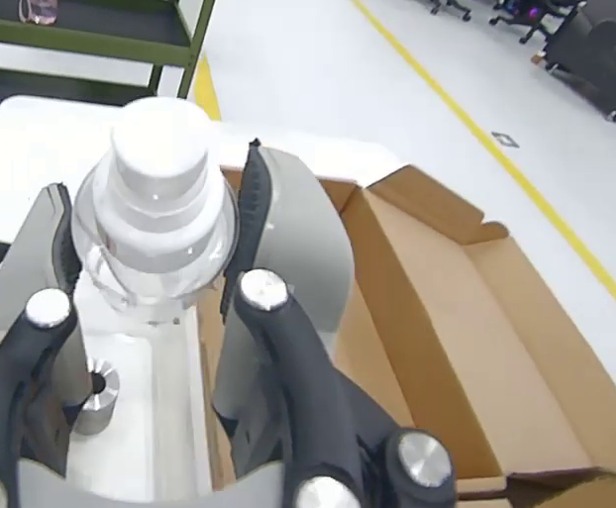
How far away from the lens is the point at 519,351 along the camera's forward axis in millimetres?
591

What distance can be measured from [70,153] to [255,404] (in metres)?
0.534

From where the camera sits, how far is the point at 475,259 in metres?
0.684

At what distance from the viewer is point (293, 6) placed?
283.8 cm

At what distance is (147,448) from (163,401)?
37mm

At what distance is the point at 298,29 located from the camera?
2622 mm

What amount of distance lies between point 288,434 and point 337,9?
3.393m

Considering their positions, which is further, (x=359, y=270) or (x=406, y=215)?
(x=406, y=215)

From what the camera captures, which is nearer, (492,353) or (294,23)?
(492,353)

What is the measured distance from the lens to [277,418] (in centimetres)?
7.9

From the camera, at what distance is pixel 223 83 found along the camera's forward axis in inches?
76.80

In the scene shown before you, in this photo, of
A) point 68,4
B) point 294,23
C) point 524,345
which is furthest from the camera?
point 294,23

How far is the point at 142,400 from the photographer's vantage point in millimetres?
383

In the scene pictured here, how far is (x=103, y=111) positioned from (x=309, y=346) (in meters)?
0.617

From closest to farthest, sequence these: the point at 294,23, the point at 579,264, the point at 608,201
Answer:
the point at 579,264, the point at 608,201, the point at 294,23

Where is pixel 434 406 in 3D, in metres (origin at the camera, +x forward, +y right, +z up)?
(0.454, 0.101, -0.126)

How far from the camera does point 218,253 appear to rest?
0.347ft

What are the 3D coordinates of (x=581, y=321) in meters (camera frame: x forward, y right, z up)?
(1.748, 0.839, -0.202)

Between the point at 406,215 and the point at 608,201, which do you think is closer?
the point at 406,215

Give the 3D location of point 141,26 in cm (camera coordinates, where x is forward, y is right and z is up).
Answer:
(115.8, -43.8, 61.5)

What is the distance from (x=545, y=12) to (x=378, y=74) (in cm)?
217.1

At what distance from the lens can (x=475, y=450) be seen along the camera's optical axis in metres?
0.414

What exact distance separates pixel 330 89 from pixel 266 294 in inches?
89.59
